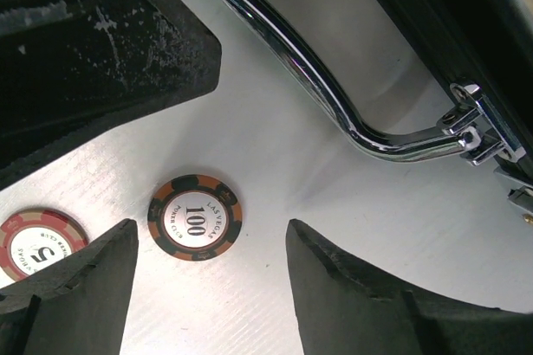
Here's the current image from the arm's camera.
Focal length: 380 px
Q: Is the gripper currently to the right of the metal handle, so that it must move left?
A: No.
